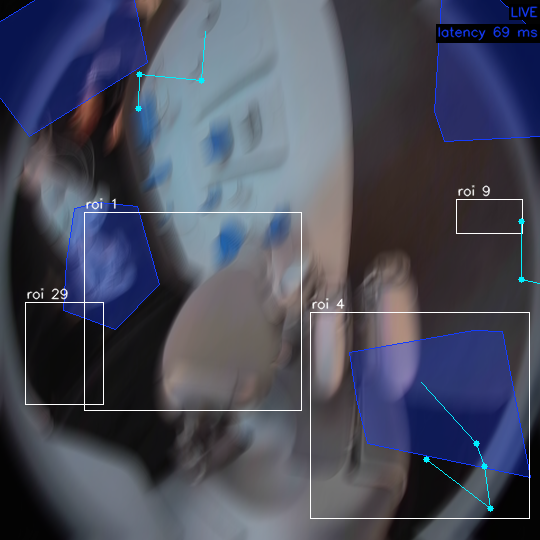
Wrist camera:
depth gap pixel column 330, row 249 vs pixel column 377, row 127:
6.3cm.
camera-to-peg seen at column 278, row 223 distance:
13.4cm.
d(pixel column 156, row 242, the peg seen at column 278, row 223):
54.1cm.
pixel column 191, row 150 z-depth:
17.2cm.
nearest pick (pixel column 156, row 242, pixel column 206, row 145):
Pixel column 206, row 145.
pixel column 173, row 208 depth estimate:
25.0cm.
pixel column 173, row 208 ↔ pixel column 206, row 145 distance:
15.4cm.
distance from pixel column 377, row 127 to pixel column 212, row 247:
25.6cm.
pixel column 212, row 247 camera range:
25.1cm.
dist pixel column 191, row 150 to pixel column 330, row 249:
20.9cm.
